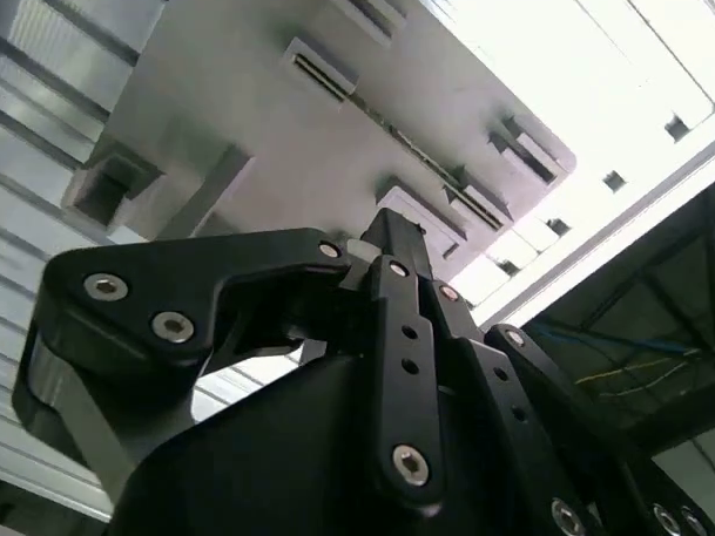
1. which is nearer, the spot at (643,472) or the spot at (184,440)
The spot at (184,440).
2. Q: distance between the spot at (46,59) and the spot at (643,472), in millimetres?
311 millimetres.
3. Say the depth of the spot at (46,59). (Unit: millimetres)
245 millimetres.
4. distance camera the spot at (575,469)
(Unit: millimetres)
98 millimetres.
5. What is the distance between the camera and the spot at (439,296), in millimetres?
126 millimetres.
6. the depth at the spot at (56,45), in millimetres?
241 millimetres.
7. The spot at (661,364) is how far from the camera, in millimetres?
1336 millimetres.
